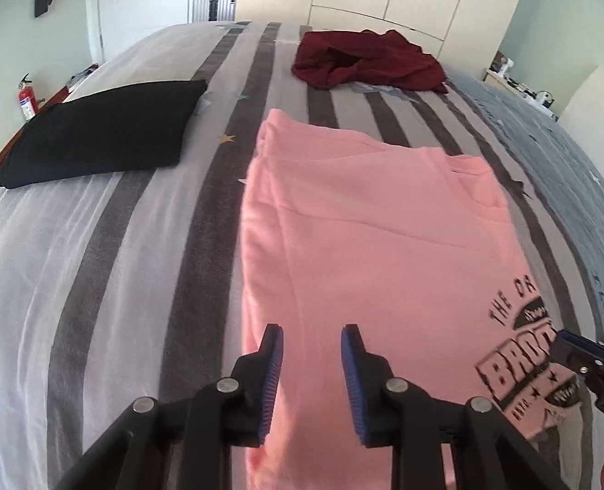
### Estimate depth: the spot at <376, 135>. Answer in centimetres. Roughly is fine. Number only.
35

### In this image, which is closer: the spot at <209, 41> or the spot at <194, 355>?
spot at <194, 355>

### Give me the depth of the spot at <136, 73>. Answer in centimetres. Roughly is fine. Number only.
41

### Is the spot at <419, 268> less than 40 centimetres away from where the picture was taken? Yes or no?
Yes

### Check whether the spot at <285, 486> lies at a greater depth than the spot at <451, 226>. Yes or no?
No

